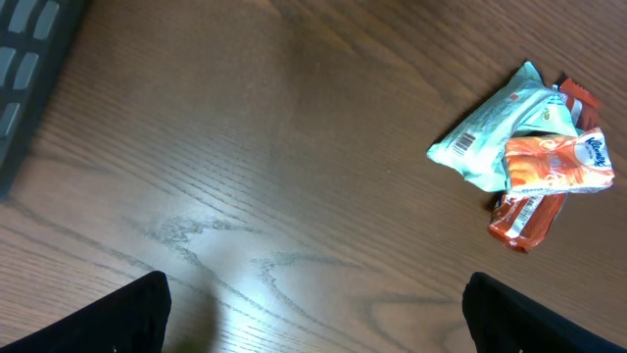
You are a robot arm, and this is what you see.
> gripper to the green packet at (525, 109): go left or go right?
right
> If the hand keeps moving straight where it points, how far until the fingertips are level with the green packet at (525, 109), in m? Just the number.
0.191
